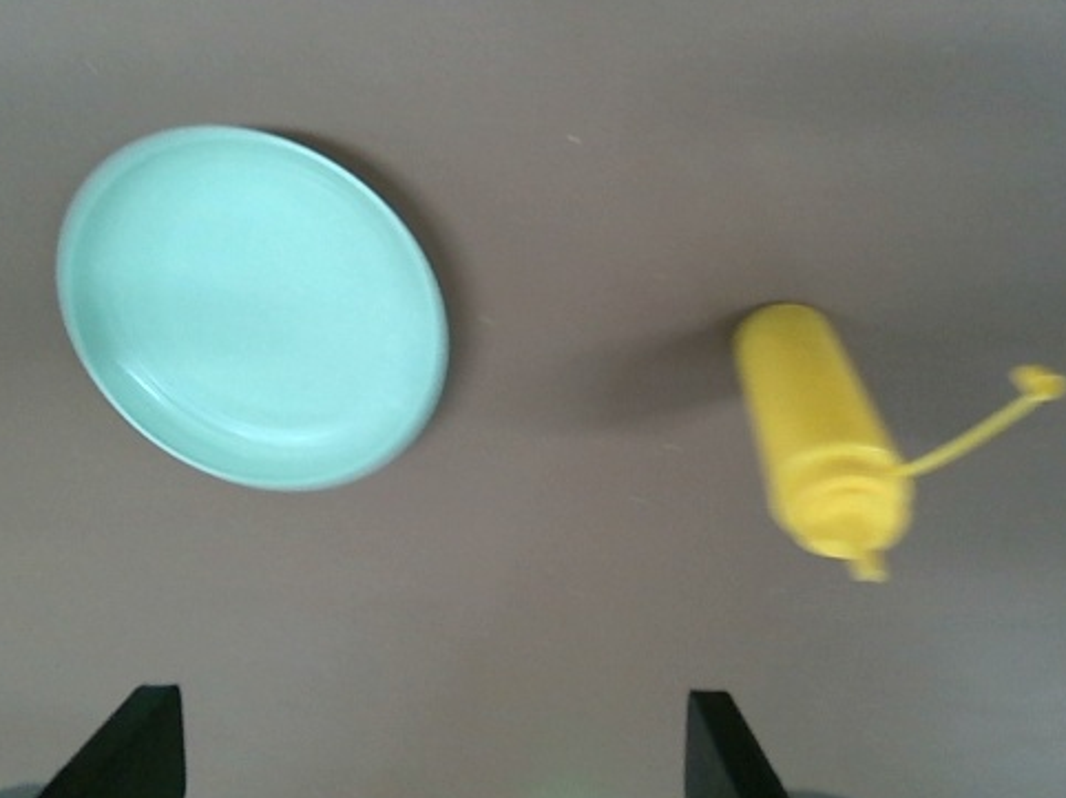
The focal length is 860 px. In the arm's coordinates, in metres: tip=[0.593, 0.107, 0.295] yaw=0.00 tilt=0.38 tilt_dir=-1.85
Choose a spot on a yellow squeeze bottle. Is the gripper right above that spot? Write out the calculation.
Yellow squeeze bottle: pixel (819, 438)
Where the gripper would land: (534, 243)
Error right in the image ≈ 0.115 m
Error up in the image ≈ -0.035 m
Image right, in the arm's axes = (cos(yaw), sin(yaw)) = (cos(0.00), sin(0.00)) = (1.000, 0.000)
Image up, in the arm's axes = (-sin(yaw), cos(yaw)) = (0.000, 1.000)
Move = error right * image right + error up * image up = 0.115 * (1.000, 0.000) + (-0.035) * (0.000, 1.000) = (0.115, -0.035) m
Target = tip + move = (0.593, 0.107) + (0.115, -0.035) = (0.708, 0.072) m
Distance to move = sqrt(0.115^2 + (-0.035)^2) = 0.120 m
Lined up (within 0.02 m)? 0.120 >= 0.02, so no
